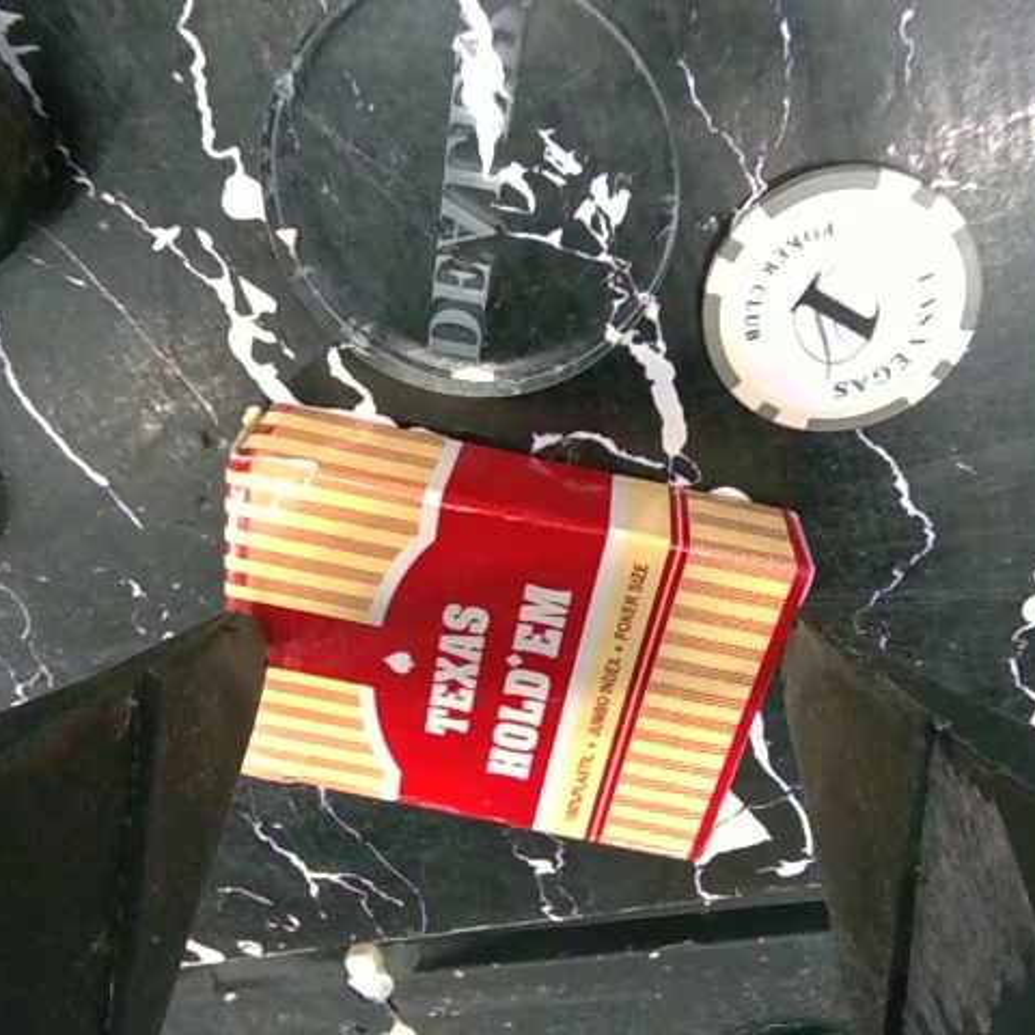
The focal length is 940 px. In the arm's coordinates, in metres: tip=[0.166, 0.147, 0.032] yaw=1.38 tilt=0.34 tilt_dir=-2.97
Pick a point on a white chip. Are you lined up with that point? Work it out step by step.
White chip: at (846, 274)
Where the gripper would land: (517, 628)
Offset right in the picture ≈ 0.047 m
Offset up in the picture ≈ 0.054 m
Picture right, in the arm's axes = (cos(yaw), sin(yaw)) = (cos(1.38), sin(1.38)) = (0.190, 0.982)
Picture up, in the arm's axes = (-sin(yaw), cos(yaw)) = (-0.982, 0.190)
Move = offset right × picture right + offset up × picture up = 0.047 × (0.190, 0.982) + 0.054 × (-0.982, 0.190) = (-0.044, 0.056) m
Target = tip + move = (0.166, 0.147) + (-0.044, 0.056) = (0.122, 0.203) m
Length of the move = √((-0.044)² + 0.056²) = 0.071 m
Lined up (within 0.02 m)? 0.071 ≥ 0.02, so no
